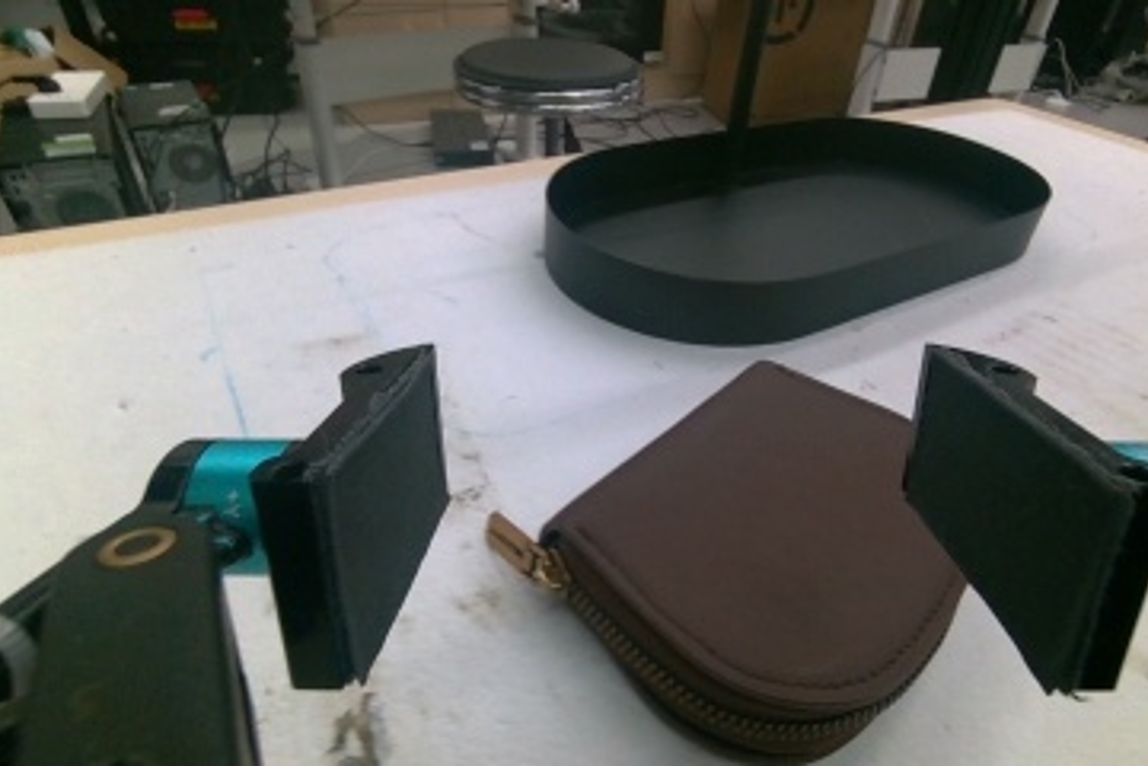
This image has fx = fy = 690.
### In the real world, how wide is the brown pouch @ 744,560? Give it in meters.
0.083m

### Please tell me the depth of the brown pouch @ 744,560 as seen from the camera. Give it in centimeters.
16.2cm

